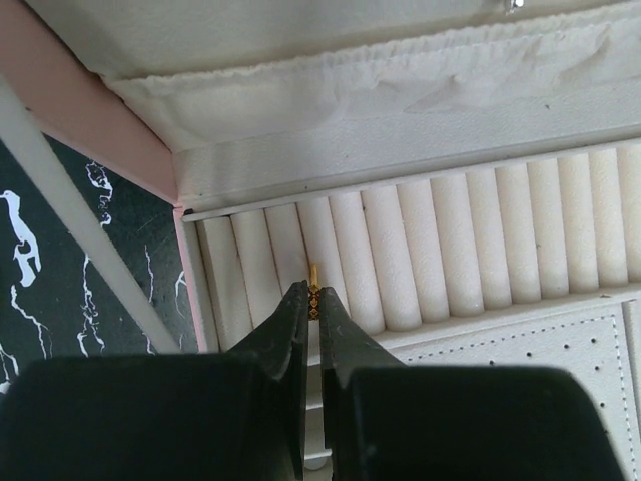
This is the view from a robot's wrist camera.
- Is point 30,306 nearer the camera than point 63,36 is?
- no
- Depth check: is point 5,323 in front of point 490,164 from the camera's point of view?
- no
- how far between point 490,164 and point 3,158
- roughly 24.2 centimeters
